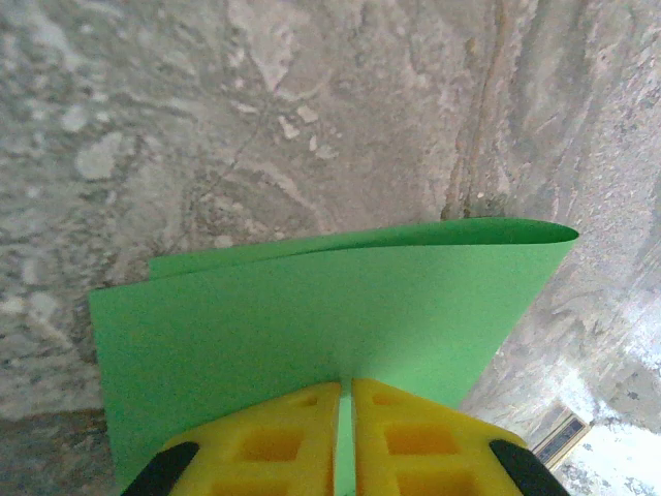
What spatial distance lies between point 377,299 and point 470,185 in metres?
0.029

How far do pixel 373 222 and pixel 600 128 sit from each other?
0.069m

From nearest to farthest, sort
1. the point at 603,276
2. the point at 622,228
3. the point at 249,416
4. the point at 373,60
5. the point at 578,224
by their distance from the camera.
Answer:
the point at 373,60, the point at 249,416, the point at 578,224, the point at 622,228, the point at 603,276

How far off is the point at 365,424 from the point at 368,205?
37 millimetres

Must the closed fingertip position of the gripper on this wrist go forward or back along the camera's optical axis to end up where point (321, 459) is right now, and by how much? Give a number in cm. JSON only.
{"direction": "back", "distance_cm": 3.4}

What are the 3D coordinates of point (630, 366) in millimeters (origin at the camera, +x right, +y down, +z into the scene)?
(343, 137, 465)

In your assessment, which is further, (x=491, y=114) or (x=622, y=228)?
(x=622, y=228)

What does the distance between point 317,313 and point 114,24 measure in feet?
0.167

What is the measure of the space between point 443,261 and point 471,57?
3.9 cm

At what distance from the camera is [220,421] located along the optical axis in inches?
2.75

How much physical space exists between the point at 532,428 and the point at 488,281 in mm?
255

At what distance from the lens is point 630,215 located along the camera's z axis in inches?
5.88

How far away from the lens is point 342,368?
0.086 metres

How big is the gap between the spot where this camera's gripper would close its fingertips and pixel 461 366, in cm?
4.7

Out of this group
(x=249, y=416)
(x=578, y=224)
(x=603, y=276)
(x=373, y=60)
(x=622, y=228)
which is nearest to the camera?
(x=373, y=60)

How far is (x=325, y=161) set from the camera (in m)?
0.056

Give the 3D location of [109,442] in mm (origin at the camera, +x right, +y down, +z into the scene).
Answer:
(-35, 30, 61)

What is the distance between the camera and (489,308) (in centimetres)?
10.9

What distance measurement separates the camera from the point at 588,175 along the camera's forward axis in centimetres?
10.8

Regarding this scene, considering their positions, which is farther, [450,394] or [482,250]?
[450,394]

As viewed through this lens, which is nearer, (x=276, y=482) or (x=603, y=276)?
(x=276, y=482)

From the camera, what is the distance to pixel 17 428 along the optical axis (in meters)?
0.051

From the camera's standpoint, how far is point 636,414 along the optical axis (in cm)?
58.3

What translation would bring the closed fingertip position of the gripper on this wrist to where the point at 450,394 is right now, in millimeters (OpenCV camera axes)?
(36, 12, 37)

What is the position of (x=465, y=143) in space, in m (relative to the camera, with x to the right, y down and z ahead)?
(0.023, -0.018, 0.071)

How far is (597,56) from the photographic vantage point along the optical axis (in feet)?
0.261

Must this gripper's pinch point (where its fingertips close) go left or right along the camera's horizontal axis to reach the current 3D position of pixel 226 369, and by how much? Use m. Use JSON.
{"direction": "left", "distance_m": 0.019}
